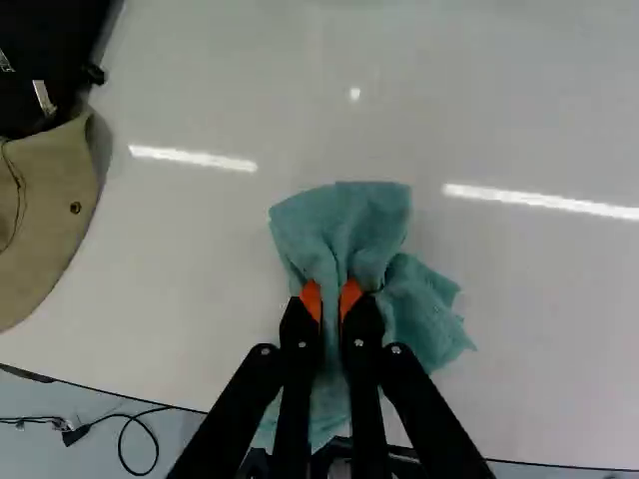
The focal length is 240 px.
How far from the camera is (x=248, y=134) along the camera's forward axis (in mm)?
237

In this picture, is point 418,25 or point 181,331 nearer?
point 181,331

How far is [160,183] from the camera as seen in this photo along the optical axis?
23.7 cm

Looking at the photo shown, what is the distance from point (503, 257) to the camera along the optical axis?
0.204 metres

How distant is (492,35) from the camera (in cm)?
23.2

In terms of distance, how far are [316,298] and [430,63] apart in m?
0.258

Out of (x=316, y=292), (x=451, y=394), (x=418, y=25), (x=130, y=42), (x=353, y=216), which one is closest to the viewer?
(x=316, y=292)

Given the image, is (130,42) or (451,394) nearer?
(451,394)

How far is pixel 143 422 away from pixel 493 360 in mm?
1353

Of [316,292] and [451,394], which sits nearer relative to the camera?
[316,292]

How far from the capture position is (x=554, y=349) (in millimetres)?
191

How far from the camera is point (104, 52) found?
265 millimetres

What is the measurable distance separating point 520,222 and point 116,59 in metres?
0.457

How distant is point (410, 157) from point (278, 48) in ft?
0.596

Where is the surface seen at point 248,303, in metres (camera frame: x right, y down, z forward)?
(-0.072, 0.050, 0.214)

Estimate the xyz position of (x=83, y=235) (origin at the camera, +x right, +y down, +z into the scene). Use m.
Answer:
(-0.245, -0.014, 0.234)

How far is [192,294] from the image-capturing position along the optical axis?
0.219 m

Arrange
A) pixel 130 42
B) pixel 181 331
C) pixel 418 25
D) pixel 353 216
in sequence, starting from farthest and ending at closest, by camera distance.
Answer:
pixel 130 42
pixel 418 25
pixel 181 331
pixel 353 216

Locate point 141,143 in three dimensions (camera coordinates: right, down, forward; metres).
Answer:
(-0.194, -0.110, 0.245)

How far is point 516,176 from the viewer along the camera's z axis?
212 mm

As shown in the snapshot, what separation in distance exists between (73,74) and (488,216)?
1.445ft

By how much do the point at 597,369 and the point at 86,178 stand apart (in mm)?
497

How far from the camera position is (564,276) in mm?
198
